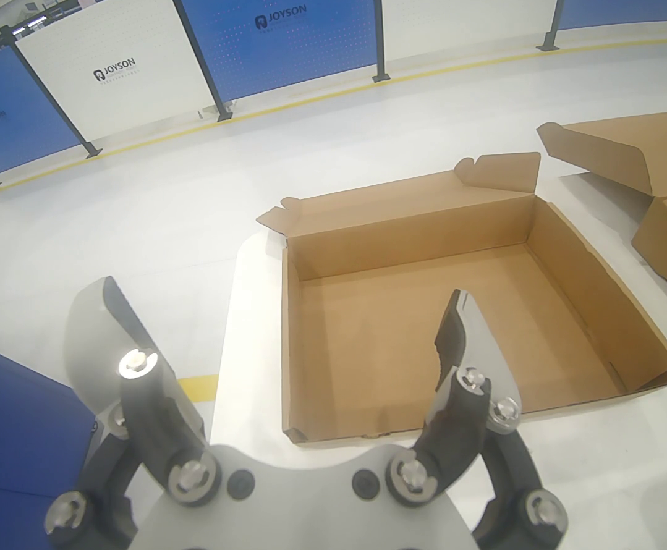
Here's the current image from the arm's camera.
**Of point (567, 120) and point (539, 182), which one is farther from the camera?**
point (567, 120)

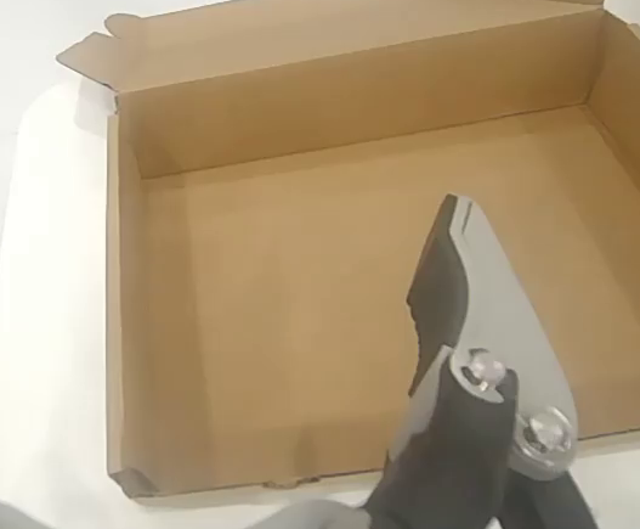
**Of point (117, 200) and point (498, 439), which one is farther from the camera?**
point (117, 200)

